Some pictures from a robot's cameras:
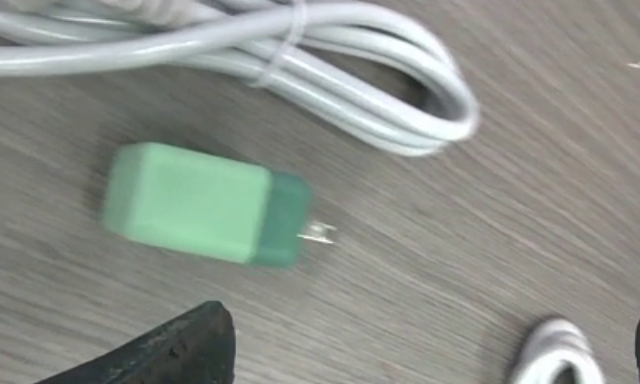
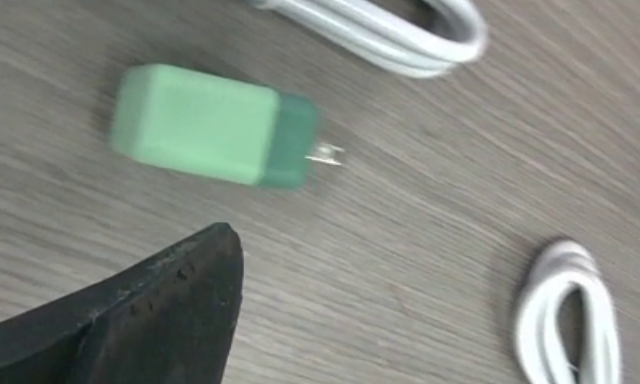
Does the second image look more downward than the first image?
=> Yes.
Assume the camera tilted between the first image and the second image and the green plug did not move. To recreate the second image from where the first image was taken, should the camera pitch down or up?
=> Down.
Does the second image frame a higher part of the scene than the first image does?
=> No.
